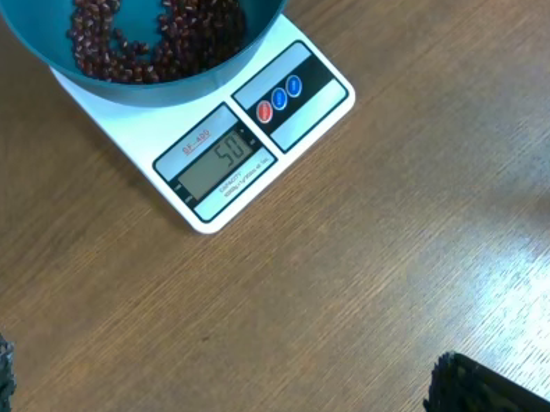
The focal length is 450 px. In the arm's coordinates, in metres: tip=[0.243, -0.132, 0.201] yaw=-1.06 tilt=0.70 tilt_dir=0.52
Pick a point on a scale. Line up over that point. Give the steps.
Scale: pixel (210, 148)
Where the gripper would land: (229, 341)
Gap right in the picture: about -0.014 m
Gap up in the picture: about 0.128 m
Picture right, in the arm's axes = (cos(yaw), sin(yaw)) = (cos(-1.06), sin(-1.06)) = (0.489, -0.872)
Picture up, in the arm's axes = (-sin(yaw), cos(yaw)) = (0.872, 0.489)
Move = gap right * picture right + gap up * picture up = -0.014 * (0.489, -0.872) + 0.128 * (0.872, 0.489) = (0.105, 0.075) m
New position = tip + move = (0.243, -0.132) + (0.105, 0.075) = (0.348, -0.057) m
Length of the move = sqrt(0.105^2 + 0.075^2) = 0.129 m
Lined up already (within 0.02 m)? 0.129 >= 0.02, so no
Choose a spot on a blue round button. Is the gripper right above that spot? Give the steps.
Blue round button: pixel (294, 82)
Where the gripper would land: (229, 341)
Gap right in the picture: about 0.045 m
Gap up in the picture: about 0.179 m
Picture right, in the arm's axes = (cos(yaw), sin(yaw)) = (cos(-1.06), sin(-1.06)) = (0.489, -0.872)
Picture up, in the arm's axes = (-sin(yaw), cos(yaw)) = (0.872, 0.489)
Move = gap right * picture right + gap up * picture up = 0.045 * (0.489, -0.872) + 0.179 * (0.872, 0.489) = (0.178, 0.048) m
New position = tip + move = (0.243, -0.132) + (0.178, 0.048) = (0.421, -0.084) m
Length of the move = sqrt(0.178^2 + 0.048^2) = 0.184 m
Lined up (within 0.02 m)? 0.184 >= 0.02, so no
